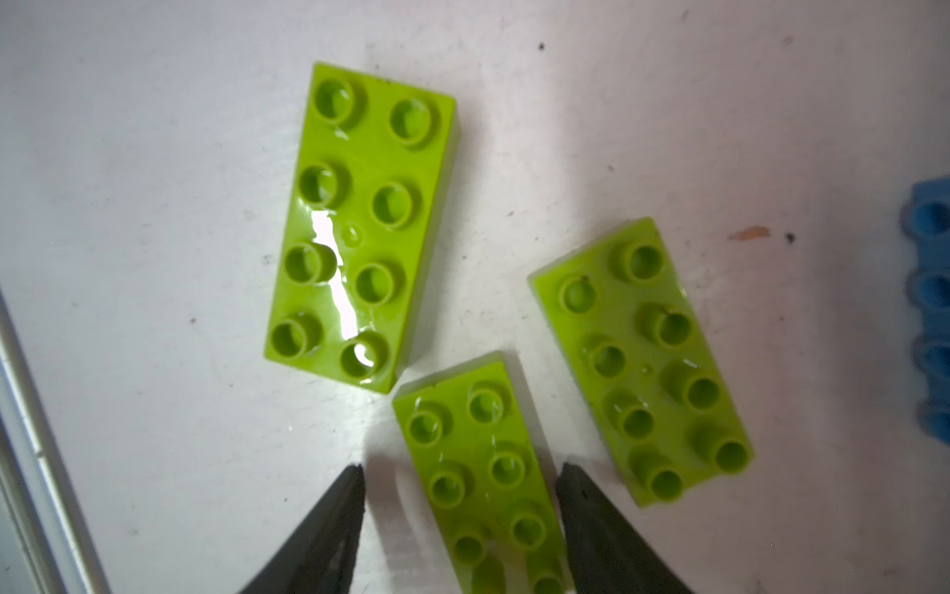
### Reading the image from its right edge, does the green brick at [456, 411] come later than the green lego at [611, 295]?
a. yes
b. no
a

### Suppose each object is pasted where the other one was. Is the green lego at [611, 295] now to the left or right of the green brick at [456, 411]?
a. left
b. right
a

